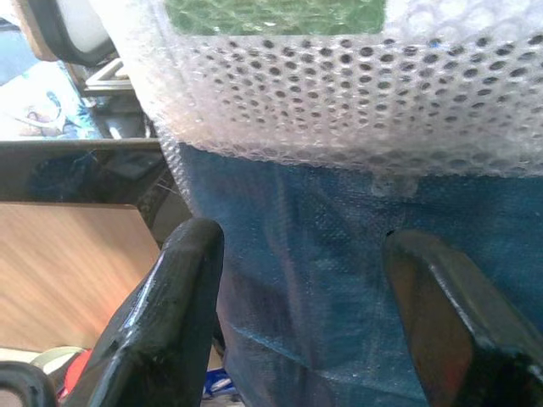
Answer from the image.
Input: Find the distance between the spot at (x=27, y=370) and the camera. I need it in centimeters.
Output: 16 cm
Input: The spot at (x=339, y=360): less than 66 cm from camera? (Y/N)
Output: Y
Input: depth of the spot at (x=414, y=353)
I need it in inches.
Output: 3 in
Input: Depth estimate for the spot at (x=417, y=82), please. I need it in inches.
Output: 5 in
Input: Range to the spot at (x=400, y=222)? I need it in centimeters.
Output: 20 cm
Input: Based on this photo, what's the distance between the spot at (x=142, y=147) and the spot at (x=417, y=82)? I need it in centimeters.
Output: 31 cm
